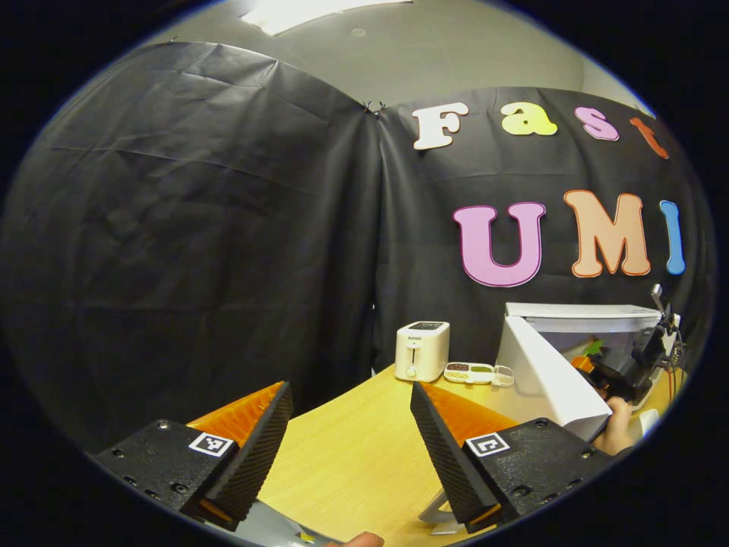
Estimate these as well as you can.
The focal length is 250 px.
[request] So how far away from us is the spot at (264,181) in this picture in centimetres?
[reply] 55.4 cm
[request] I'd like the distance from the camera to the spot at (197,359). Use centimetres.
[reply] 41.0 cm
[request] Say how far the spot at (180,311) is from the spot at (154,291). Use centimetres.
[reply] 7.6 cm
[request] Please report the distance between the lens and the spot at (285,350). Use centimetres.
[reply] 59.4 cm
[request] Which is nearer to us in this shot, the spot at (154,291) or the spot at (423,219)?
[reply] The spot at (154,291)
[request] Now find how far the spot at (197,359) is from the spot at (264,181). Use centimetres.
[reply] 52.0 cm
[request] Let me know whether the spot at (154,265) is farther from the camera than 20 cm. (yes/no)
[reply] Yes
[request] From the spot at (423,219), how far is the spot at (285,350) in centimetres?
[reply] 68.1 cm
